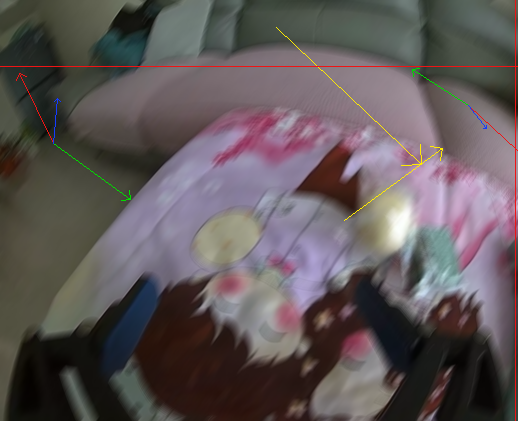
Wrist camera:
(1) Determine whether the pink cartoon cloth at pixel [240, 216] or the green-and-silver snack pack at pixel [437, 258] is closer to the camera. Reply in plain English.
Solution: The green-and-silver snack pack is the nearer one.
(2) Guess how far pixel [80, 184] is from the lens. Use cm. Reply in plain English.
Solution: Roughly 121.9 cm.
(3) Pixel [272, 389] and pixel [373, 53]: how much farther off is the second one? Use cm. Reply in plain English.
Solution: That's about 47.6 cm.
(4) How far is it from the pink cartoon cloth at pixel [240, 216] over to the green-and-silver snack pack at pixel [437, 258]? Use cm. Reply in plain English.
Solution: Around 19.2 cm, point to point.
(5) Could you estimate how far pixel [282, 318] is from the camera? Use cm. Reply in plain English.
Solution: It's about 17.2 cm away.
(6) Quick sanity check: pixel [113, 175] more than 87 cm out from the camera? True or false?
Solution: True
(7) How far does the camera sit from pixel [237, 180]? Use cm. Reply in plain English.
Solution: The camera is 26.4 cm from pixel [237, 180].
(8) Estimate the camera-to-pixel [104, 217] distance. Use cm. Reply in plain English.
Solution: Close to 101.1 cm.
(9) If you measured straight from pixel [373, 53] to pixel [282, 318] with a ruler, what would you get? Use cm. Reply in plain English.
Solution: approx 87.4 cm
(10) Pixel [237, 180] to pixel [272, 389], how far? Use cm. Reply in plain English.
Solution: Around 21.5 cm, point to point.
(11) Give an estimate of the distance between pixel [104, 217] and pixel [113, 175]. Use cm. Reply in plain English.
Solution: Roughly 32.1 cm in a straight line.
